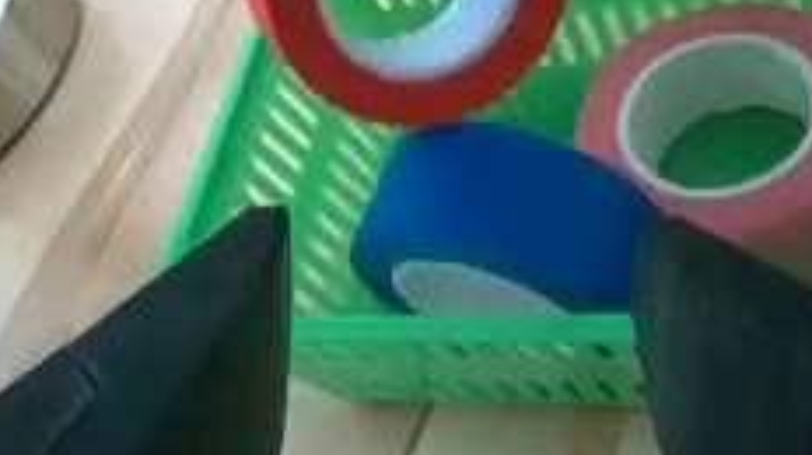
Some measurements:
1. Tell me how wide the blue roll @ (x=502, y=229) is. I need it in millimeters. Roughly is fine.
about 34 millimeters
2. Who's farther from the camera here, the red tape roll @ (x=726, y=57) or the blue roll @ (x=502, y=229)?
the red tape roll
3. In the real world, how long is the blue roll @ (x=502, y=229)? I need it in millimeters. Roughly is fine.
about 54 millimeters
